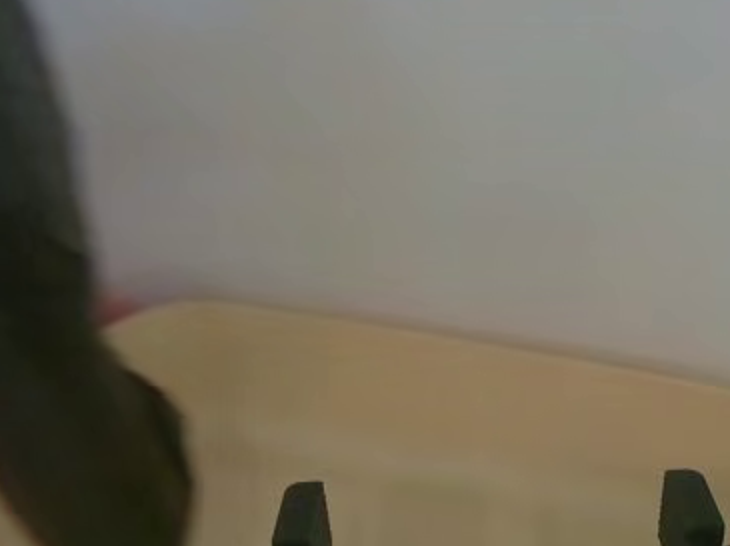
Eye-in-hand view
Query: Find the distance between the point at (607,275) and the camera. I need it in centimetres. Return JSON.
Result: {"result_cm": 31.0}
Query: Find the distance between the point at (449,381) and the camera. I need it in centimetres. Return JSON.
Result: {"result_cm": 36.3}
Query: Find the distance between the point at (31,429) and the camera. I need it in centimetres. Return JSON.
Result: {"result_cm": 17.9}
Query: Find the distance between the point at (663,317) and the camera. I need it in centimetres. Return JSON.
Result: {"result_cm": 31.2}
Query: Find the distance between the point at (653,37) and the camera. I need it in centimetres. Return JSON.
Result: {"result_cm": 24.6}
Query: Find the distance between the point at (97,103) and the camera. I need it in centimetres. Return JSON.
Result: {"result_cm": 36.6}
